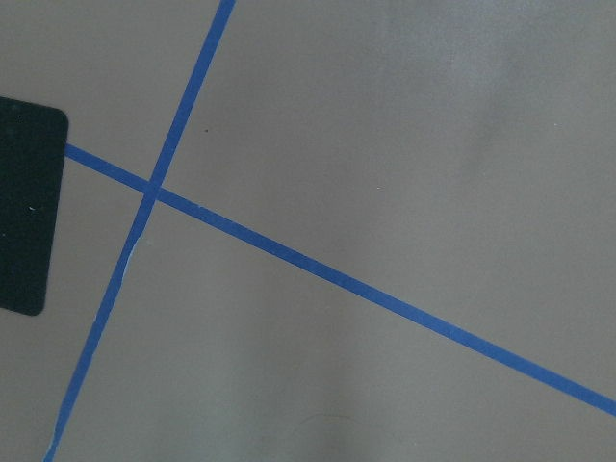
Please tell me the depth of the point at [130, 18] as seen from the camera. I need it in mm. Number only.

317

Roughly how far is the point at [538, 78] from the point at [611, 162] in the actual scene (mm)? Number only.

73

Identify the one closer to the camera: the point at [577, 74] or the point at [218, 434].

point at [577, 74]

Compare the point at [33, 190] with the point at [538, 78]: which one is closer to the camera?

point at [538, 78]

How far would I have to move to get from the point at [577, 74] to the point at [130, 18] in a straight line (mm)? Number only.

307

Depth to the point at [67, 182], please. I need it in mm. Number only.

339

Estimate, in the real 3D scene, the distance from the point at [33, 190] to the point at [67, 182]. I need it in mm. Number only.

30

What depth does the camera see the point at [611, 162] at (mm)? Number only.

288

